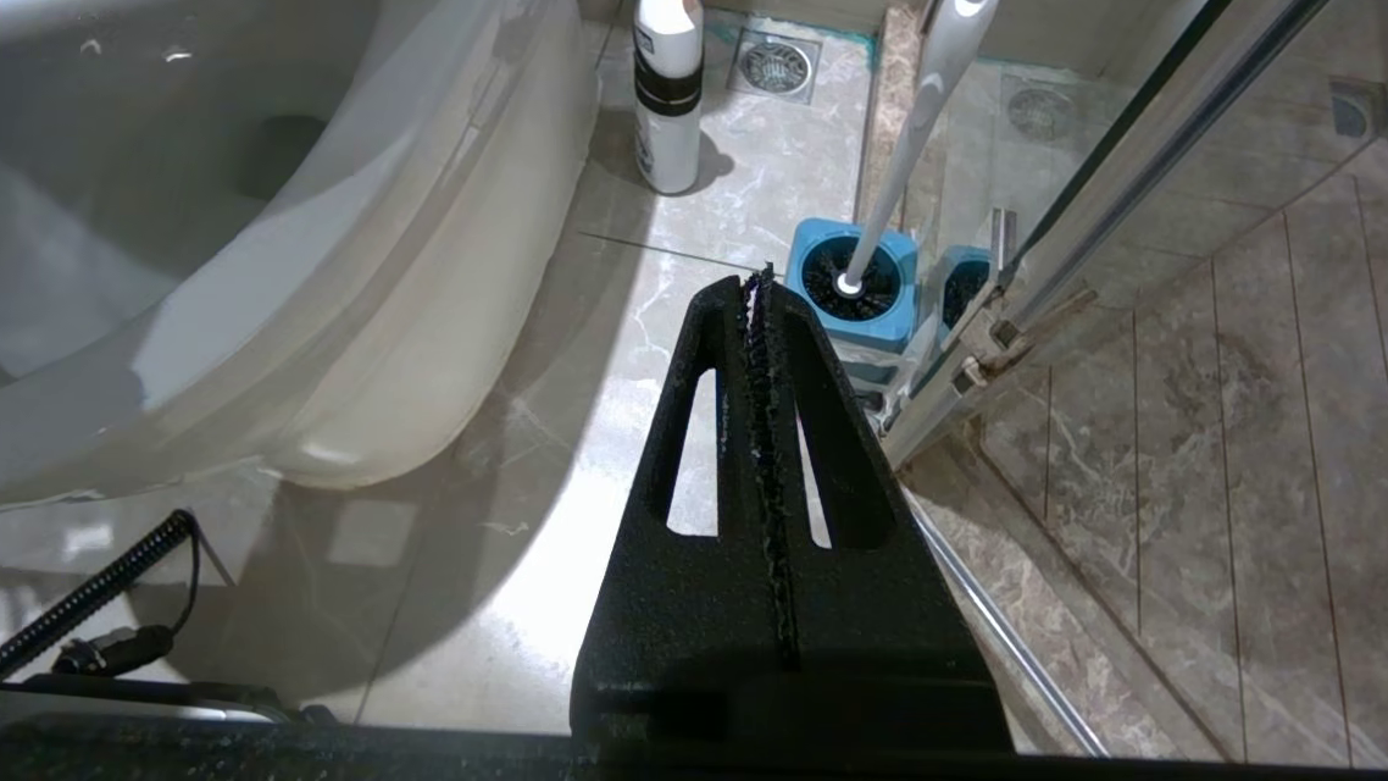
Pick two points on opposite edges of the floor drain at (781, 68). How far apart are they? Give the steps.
True span: about 7.7 cm
Edges: (740, 62), (809, 72)
Span in pixels = sqrt((809 - 740)^2 + (72 - 62)^2) = 70 px
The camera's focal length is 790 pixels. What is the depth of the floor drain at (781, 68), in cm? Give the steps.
Distance from the camera = focal length * true span / span in pixels = 790 * 7.7 / 70 = 86.9 cm
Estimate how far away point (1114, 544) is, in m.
0.623
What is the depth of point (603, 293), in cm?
75.4
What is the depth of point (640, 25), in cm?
61.5
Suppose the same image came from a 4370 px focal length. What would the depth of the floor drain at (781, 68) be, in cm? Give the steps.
Distance from the camera = focal length * true span / span in pixels = 4370 * 7.7 / 70 = 480.7 cm
